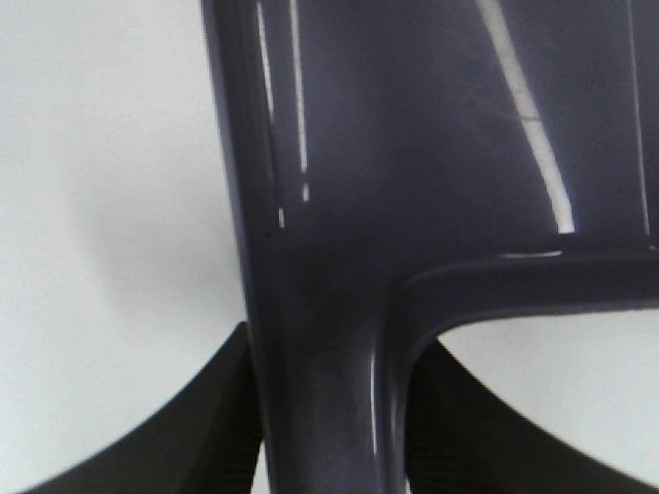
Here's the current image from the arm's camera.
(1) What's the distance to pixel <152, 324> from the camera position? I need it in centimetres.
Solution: approx. 14.9cm
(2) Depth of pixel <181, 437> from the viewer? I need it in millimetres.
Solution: approx. 73mm
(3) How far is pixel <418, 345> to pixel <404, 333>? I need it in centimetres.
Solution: approx. 1.1cm
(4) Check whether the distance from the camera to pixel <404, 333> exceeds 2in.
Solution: yes
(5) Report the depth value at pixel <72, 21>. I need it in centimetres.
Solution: approx. 12.1cm
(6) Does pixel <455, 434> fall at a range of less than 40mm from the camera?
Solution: no
